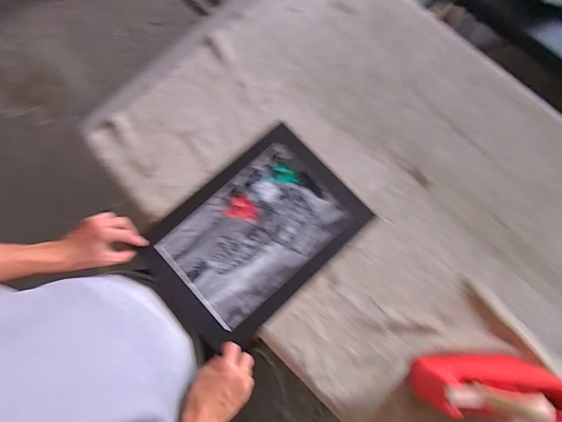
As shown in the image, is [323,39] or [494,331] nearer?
[494,331]

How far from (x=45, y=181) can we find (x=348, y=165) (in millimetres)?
1797

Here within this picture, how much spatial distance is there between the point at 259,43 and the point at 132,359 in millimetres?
613

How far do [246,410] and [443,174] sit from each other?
1.139 m

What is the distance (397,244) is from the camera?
1.998 ft

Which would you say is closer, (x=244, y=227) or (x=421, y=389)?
(x=421, y=389)

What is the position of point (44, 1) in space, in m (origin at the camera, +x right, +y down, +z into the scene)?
(-1.144, -1.011, 1.614)

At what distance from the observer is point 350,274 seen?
60.0 centimetres

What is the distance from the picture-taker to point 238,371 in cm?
48.6

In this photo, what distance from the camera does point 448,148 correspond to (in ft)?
2.105

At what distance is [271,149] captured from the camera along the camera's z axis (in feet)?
2.114

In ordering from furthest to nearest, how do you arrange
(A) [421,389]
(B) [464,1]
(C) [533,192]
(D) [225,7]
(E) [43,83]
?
1. (E) [43,83]
2. (B) [464,1]
3. (D) [225,7]
4. (C) [533,192]
5. (A) [421,389]

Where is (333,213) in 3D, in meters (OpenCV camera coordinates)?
(0.097, 0.005, 0.619)

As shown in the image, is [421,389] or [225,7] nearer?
[421,389]

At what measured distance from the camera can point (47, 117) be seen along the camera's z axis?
1.533m

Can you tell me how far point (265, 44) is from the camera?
0.690m

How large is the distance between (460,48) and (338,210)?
1.291ft

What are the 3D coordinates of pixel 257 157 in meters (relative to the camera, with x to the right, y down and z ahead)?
(-0.045, -0.102, 0.639)

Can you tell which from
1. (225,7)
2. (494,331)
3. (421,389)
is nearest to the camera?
(421,389)

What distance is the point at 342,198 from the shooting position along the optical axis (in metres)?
0.626

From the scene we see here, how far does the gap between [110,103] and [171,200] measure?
0.252m

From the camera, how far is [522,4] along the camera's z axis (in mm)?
869

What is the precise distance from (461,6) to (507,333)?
0.867m
